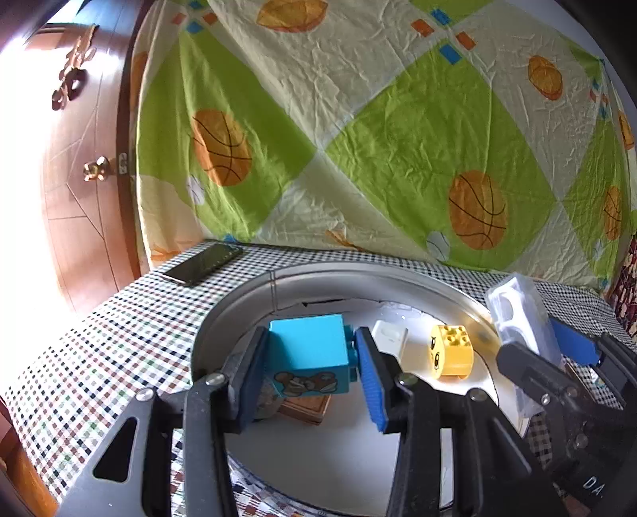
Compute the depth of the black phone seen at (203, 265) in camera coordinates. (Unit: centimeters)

Approximately 39 centimeters.

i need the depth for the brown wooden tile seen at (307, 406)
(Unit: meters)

Approximately 0.16 meters.

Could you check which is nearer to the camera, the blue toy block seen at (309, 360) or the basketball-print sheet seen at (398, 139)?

The blue toy block.

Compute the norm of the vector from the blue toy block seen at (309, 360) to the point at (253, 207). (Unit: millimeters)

Approximately 397 millimeters.

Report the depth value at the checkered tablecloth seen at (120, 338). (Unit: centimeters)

Approximately 22 centimeters.

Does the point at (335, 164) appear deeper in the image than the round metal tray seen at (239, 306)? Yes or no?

Yes.

